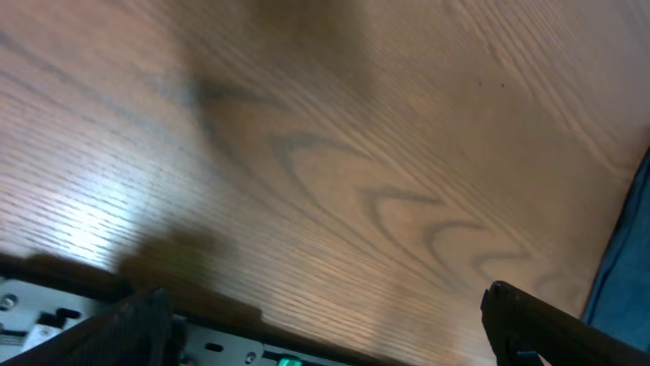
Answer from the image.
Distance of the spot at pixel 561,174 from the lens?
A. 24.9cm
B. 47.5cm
B

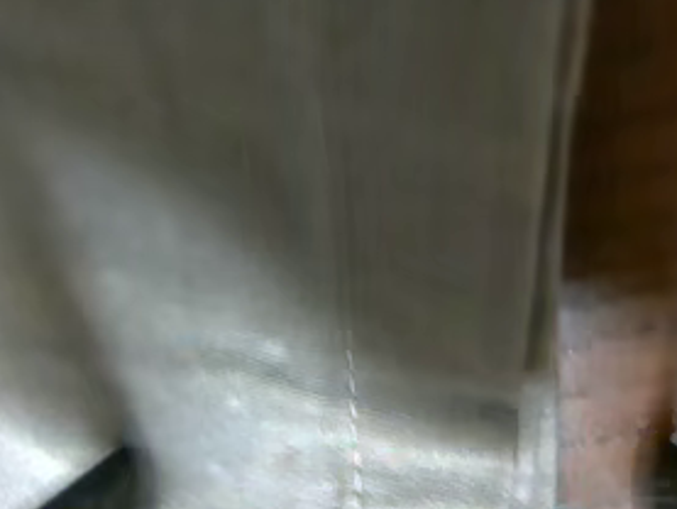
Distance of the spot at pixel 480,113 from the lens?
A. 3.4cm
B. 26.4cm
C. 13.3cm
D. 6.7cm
D

